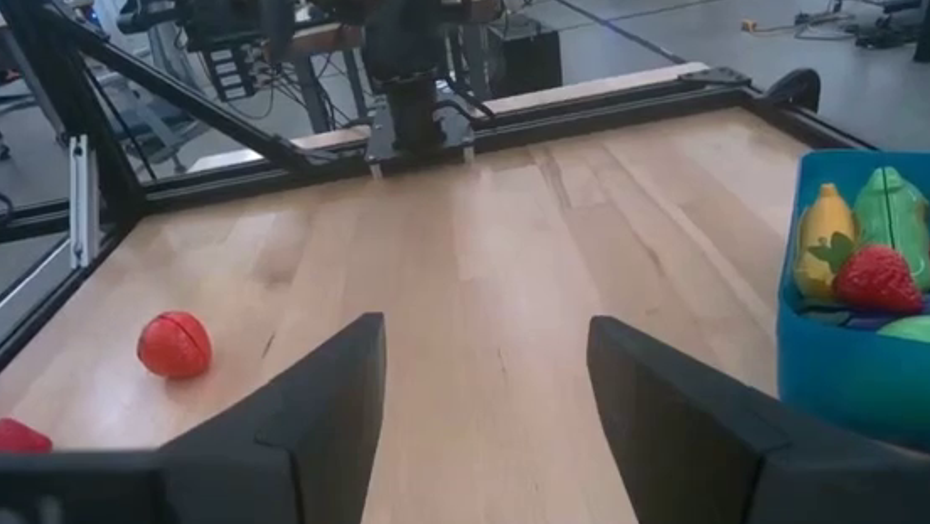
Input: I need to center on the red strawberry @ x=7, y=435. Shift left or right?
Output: left
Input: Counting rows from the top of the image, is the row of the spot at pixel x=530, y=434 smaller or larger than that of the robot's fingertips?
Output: larger
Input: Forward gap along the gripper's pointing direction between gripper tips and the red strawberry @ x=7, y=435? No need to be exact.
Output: 0.18 m
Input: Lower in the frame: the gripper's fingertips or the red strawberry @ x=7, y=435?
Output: the red strawberry @ x=7, y=435
